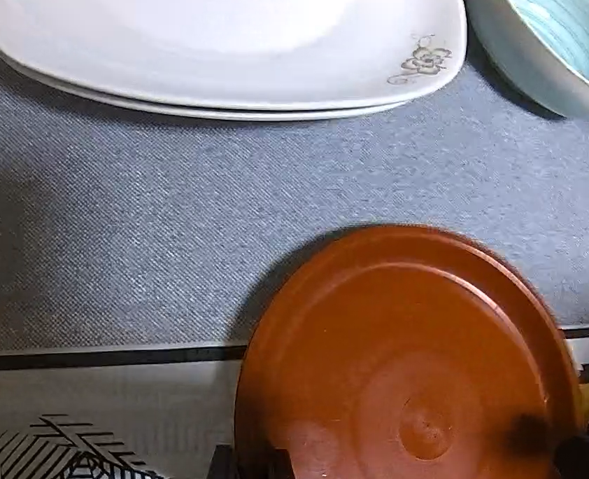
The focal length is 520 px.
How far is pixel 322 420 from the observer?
161 millimetres

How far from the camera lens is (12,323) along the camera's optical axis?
15.1 cm

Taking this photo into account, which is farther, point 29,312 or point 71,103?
point 71,103

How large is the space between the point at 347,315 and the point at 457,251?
5.0 centimetres

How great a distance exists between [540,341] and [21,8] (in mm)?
241

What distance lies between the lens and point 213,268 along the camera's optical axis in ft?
0.585

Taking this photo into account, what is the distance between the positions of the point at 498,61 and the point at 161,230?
19.2 centimetres

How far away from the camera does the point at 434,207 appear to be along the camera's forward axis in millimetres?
218

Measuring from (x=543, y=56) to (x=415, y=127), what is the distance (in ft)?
0.248

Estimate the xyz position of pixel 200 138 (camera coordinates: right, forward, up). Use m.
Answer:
(-0.035, 0.196, 0.039)

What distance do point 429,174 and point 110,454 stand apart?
6.63 inches

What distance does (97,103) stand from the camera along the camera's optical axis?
7.48 inches

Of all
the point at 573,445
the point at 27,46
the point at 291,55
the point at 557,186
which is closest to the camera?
the point at 27,46

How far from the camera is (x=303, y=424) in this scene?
15.8 centimetres

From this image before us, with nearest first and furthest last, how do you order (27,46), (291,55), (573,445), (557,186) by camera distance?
(27,46) → (573,445) → (291,55) → (557,186)

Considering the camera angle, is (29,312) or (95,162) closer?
(29,312)

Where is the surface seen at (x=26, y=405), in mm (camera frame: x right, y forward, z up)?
(-84, 143, -49)

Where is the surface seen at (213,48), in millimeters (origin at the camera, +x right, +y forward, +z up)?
(-31, 202, 78)

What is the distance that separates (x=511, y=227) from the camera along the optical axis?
22.8cm

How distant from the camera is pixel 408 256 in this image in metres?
0.187

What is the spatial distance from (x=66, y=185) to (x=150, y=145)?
0.034 meters

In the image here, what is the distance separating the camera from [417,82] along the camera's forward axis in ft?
0.632

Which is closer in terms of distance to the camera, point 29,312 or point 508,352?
point 29,312
